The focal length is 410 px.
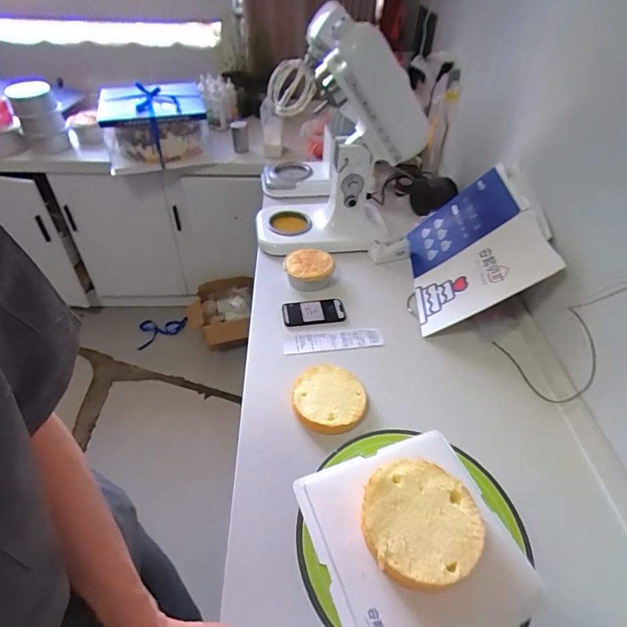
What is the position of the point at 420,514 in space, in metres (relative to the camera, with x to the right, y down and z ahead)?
(0.131, 0.245, 0.499)

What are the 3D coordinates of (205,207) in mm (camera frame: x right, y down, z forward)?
(-437, -432, 1660)

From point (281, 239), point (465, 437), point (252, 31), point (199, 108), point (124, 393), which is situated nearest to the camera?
point (465, 437)

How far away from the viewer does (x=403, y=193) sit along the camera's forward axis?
4.612 feet

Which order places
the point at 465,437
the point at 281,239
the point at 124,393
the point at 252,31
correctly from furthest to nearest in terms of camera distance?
the point at 124,393
the point at 252,31
the point at 281,239
the point at 465,437

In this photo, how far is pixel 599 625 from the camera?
638 mm

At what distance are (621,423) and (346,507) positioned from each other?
0.525 meters

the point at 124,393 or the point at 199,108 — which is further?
the point at 124,393

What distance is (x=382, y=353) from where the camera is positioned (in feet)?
3.045

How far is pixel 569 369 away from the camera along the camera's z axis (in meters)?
0.806

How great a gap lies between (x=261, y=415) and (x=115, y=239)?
1.302 m

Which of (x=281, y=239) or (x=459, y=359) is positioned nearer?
(x=459, y=359)

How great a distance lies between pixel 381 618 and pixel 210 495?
137.1 centimetres

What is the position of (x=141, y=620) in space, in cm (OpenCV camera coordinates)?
(-15.6, 27.9, 37.2)

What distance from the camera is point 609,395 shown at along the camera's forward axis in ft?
2.391

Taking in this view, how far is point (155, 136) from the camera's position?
1430 mm

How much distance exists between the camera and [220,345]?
1.799 m

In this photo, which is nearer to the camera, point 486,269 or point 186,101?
point 486,269

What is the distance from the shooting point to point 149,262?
1816mm

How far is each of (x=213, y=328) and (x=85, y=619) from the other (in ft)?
4.813

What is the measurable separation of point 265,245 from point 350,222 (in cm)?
24.7

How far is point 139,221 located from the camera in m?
1.707

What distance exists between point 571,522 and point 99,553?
769 mm
